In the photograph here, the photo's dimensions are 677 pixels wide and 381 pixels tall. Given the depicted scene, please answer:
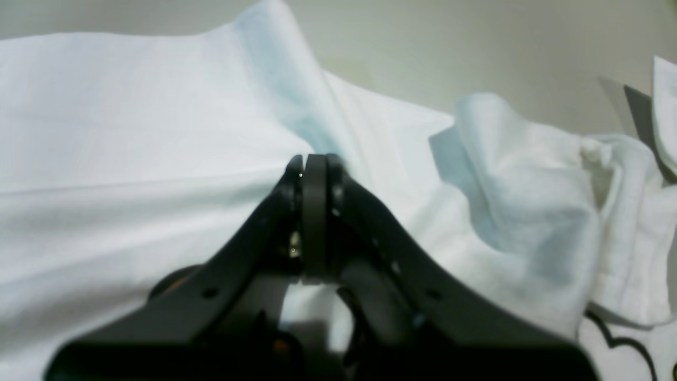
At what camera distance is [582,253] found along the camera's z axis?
0.414ft

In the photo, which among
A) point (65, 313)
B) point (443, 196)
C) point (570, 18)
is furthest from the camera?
point (570, 18)

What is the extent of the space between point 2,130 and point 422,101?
231 millimetres

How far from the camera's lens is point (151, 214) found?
138mm

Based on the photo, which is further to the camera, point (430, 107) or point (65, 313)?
point (430, 107)

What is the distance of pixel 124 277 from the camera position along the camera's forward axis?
0.130 metres

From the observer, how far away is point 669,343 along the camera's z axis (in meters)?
0.149

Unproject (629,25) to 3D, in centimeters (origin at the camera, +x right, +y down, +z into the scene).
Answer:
(26.1, -14.9, 25.5)

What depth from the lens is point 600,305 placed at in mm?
135

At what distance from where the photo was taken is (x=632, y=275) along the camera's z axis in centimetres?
14.2

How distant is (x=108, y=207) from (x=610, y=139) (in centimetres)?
27.6

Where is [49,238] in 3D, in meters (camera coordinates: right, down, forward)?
(-0.128, 0.021, 0.126)

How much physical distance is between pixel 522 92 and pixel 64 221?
286 millimetres

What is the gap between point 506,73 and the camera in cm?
21.7

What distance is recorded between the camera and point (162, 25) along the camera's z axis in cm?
17.7

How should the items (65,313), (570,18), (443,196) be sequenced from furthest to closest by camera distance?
(570,18)
(443,196)
(65,313)

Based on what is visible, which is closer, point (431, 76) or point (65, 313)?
point (65, 313)

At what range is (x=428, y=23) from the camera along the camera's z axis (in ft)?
0.728

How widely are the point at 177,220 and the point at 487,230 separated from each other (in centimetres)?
16.1

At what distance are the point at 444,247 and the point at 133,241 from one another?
0.155 metres

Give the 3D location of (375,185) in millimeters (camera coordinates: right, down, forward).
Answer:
(21, -3, 165)

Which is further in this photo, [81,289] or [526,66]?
[526,66]

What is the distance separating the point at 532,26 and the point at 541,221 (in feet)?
0.617
